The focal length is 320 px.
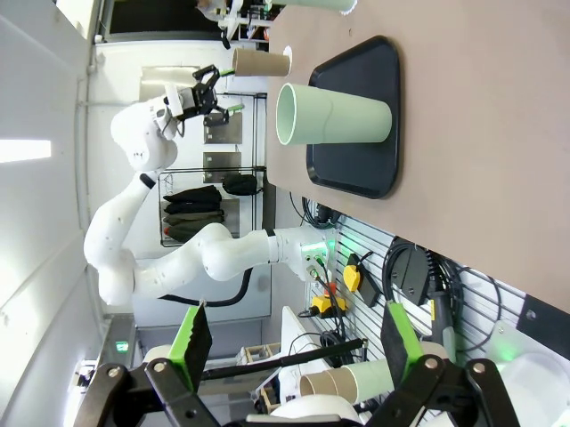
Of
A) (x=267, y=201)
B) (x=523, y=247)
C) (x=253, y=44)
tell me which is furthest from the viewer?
(x=267, y=201)

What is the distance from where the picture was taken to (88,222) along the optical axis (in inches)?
149.32

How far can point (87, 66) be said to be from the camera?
11.395 feet

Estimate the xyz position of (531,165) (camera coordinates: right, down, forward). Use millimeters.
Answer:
(236, -54, 245)

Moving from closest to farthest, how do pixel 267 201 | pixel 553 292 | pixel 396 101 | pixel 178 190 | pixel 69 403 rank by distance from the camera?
pixel 553 292 < pixel 396 101 < pixel 69 403 < pixel 178 190 < pixel 267 201

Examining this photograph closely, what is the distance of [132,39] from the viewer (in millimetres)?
3698

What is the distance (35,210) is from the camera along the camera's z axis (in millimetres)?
2348

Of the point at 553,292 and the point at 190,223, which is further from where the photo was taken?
the point at 190,223

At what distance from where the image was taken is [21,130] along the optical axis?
2014 mm

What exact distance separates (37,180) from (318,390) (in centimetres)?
311.2

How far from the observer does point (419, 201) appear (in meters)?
0.412

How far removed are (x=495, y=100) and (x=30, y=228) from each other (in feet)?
10.475

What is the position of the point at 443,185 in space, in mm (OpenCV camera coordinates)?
(195, -45, 369)

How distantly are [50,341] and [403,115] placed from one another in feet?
10.934

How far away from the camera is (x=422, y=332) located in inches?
23.83

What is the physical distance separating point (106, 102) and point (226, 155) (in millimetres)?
1846

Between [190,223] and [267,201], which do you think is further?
[267,201]

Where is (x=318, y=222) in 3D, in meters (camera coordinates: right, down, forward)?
(0.100, 0.004, 0.995)

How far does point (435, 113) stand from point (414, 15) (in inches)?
6.08

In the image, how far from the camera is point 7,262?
178.2 centimetres

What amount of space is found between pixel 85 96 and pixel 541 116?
4.685 meters

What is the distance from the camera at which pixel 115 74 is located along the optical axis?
3623 millimetres
